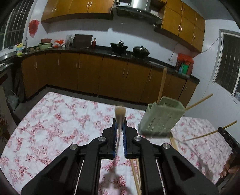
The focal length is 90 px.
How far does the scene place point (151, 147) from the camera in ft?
0.214

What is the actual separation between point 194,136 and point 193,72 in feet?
6.270

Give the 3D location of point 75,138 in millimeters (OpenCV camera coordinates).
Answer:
(-135, 123, 236)

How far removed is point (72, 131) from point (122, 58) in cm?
121.4

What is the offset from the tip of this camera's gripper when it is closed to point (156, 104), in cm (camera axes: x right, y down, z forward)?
(10.0, -1.5, 11.2)

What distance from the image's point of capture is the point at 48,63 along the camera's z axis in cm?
121.5

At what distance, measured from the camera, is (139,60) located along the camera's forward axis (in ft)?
4.227

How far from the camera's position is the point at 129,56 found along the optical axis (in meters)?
1.374

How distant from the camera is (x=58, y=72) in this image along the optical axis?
51.81 inches

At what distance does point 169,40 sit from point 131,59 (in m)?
1.167

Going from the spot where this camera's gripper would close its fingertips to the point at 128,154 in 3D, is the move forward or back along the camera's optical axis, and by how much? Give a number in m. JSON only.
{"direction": "back", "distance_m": 0.066}

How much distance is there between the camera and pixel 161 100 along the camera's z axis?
11.97 inches

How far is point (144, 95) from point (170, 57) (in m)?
1.108

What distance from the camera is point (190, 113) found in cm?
151.8

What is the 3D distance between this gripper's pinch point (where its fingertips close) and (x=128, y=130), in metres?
0.040

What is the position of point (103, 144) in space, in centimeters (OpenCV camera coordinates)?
(-1.4, 4.1, 7.3)

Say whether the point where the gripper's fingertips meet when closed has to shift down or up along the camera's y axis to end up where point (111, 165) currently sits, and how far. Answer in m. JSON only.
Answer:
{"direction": "down", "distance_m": 0.144}

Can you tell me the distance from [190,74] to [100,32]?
83.74 inches

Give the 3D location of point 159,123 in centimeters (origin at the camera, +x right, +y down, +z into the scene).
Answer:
(13.4, 9.0, 28.4)

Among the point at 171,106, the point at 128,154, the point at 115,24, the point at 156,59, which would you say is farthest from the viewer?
the point at 156,59

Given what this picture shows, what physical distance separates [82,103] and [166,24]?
69.56 inches

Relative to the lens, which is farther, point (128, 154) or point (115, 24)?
point (115, 24)

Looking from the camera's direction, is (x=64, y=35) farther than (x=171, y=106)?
Yes

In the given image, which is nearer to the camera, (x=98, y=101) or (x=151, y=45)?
(x=98, y=101)

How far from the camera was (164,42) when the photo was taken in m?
1.546

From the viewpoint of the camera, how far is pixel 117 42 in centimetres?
159.2

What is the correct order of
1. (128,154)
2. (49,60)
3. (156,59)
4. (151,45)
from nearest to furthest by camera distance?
(128,154), (49,60), (151,45), (156,59)
